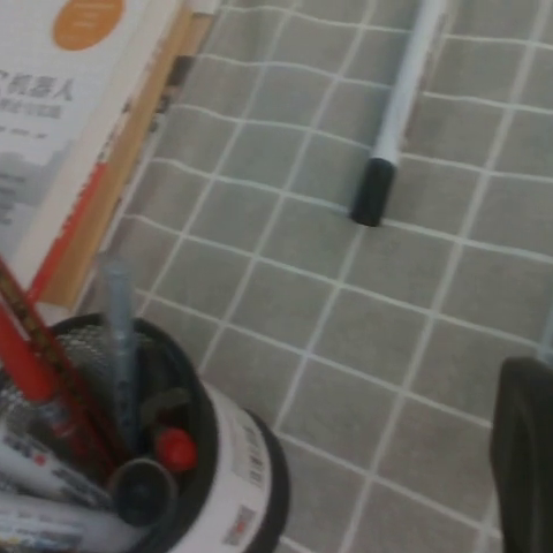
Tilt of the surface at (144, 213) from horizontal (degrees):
0
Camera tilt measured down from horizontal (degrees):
57
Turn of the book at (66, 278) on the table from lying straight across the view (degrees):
71
